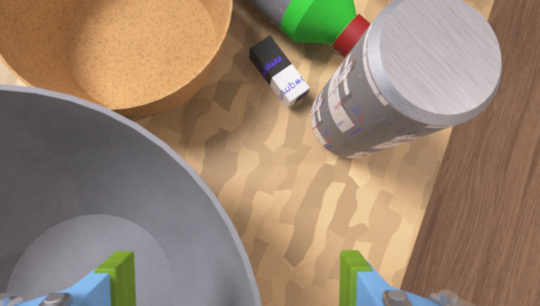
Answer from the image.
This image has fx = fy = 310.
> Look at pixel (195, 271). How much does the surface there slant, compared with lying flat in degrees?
47
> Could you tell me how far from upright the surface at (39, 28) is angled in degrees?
14
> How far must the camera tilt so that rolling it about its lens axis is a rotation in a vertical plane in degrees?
80
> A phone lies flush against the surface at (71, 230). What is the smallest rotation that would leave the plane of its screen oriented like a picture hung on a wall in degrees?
90
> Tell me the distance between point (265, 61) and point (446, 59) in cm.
13.4
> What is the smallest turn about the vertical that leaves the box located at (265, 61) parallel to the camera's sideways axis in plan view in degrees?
53
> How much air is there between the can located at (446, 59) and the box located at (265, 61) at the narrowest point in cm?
0.8
